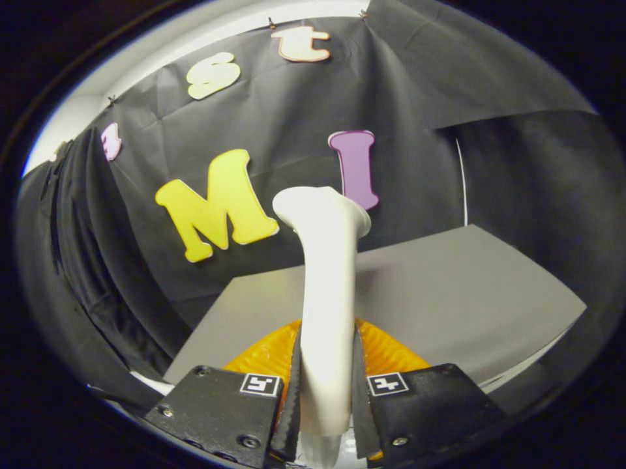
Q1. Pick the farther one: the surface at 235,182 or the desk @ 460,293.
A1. The surface at 235,182.

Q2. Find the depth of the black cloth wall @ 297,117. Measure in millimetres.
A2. About 503 mm.

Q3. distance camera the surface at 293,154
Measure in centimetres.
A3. About 54.5 cm.

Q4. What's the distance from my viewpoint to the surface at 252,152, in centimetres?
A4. About 54.1 cm.

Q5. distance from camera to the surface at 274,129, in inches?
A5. About 20.4 in.

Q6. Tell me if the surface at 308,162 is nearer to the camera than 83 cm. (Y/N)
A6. Y.

